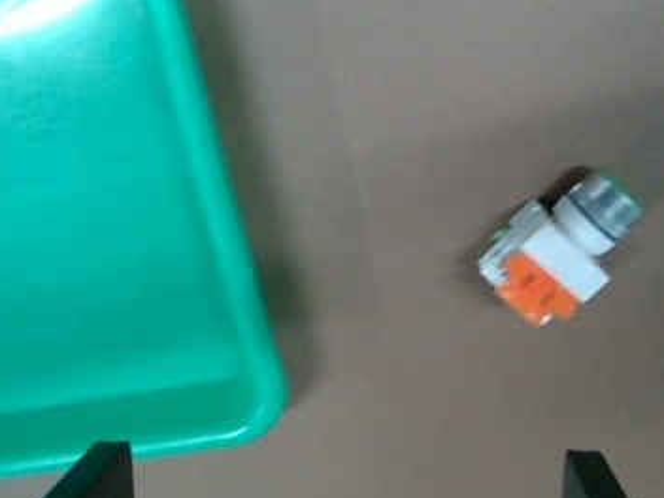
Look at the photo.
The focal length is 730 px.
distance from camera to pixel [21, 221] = 31.8 centimetres.
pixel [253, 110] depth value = 29.1 centimetres.
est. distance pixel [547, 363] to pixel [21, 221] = 23.8 centimetres.
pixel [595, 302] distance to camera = 31.5 centimetres.
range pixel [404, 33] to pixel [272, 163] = 7.4 centimetres.
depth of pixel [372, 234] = 31.0 centimetres.
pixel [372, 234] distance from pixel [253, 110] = 7.1 centimetres.
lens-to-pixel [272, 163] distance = 30.0 centimetres.
